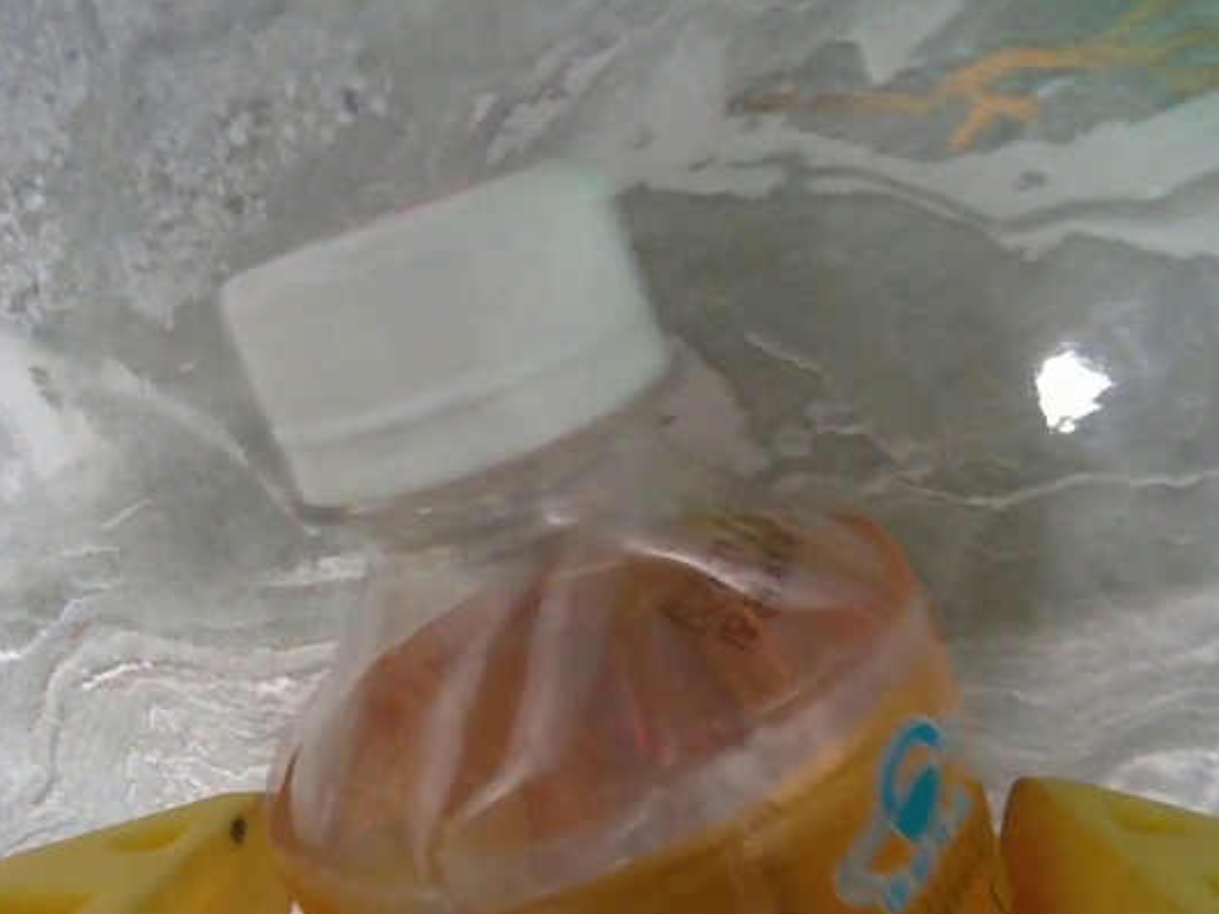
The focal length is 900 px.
What width must the gripper clear to close on the white cap at pixel (432, 345)? Measure in cm. Roughly is fine. Write numbers in words.
three centimetres

Please tell me the depth of the white cap at pixel (432, 345) as seen from the camera. Measure in cm. Roughly is fine. Write numbers in words.
ten centimetres

Please, the length of the white cap at pixel (432, 345)? Measure in cm. Roughly is fine. Write numbers in words.
five centimetres

